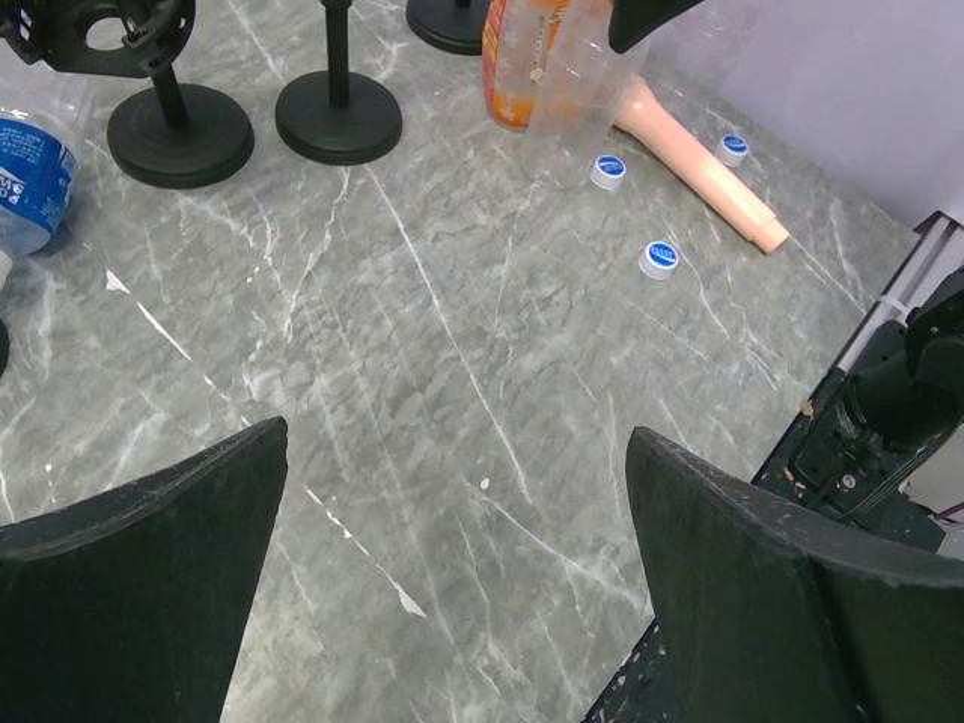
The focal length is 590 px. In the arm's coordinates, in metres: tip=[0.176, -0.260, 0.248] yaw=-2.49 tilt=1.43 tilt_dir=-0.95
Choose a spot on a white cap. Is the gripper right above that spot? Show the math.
White cap: pixel (660, 256)
Going straight down, the gripper lands at: (395, 598)
Offset right in the picture ≈ 0.196 m
Offset up in the picture ≈ 0.274 m
Picture right, in the arm's axes = (cos(yaw), sin(yaw)) = (cos(-2.49), sin(-2.49)) = (-0.795, -0.606)
Picture up, in the arm's axes = (-sin(yaw), cos(yaw)) = (0.606, -0.795)
Move = offset right * picture right + offset up * picture up = 0.196 * (-0.795, -0.606) + 0.274 * (0.606, -0.795) = (0.010, -0.337) m
New position = tip + move = (0.176, -0.260) + (0.010, -0.337) = (0.186, -0.597) m
Distance to move = sqrt(0.010^2 + (-0.337)^2) = 0.337 m
Lined up (within 0.02 m)? 0.337 >= 0.02, so no
